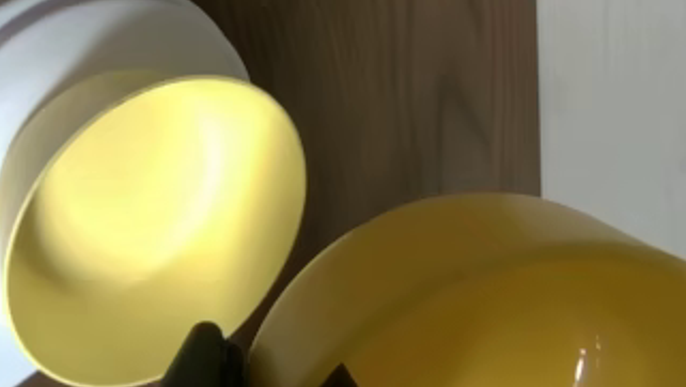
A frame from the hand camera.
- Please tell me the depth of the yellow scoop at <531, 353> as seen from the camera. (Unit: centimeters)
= 11.2
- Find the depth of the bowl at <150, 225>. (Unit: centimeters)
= 27.8
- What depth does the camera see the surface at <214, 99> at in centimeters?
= 23.8
